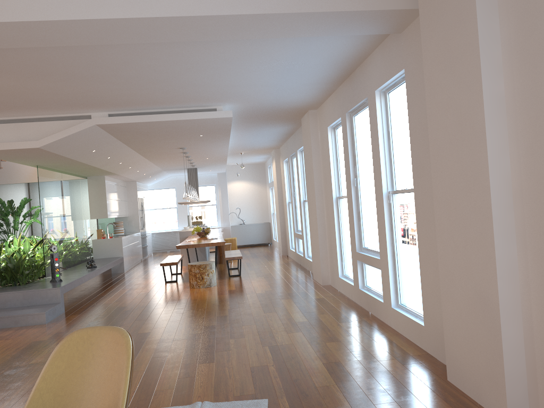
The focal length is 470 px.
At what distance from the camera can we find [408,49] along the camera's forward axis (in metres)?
3.77

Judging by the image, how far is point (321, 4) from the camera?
3.32 metres

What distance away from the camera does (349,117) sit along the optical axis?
224 inches

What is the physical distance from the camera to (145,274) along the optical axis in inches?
401

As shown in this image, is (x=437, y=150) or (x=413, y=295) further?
(x=413, y=295)

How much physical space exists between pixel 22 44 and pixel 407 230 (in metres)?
3.49

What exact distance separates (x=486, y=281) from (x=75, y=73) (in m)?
4.01

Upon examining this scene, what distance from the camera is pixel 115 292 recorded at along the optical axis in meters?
8.06

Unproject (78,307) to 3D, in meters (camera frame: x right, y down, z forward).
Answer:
(-2.87, 1.53, 6.99)

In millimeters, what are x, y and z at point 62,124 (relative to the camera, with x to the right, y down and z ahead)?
(-2787, -1056, 6265)

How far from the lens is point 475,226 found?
274 cm

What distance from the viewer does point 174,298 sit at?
709 cm

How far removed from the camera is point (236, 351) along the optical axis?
4241 millimetres

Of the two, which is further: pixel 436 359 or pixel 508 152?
pixel 436 359

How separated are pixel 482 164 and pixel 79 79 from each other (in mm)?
3931

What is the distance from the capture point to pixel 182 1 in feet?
10.5

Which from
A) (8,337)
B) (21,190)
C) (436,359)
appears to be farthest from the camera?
(21,190)

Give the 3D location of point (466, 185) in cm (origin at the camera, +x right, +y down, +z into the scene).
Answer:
(116, -11, 280)

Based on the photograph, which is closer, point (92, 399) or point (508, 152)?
point (92, 399)

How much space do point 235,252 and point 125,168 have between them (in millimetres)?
3141

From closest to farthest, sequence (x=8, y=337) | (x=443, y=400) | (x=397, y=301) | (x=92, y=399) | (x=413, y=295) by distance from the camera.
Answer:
(x=92, y=399) → (x=443, y=400) → (x=413, y=295) → (x=397, y=301) → (x=8, y=337)

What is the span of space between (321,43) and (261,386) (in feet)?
9.60

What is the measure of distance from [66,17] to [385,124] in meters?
2.92
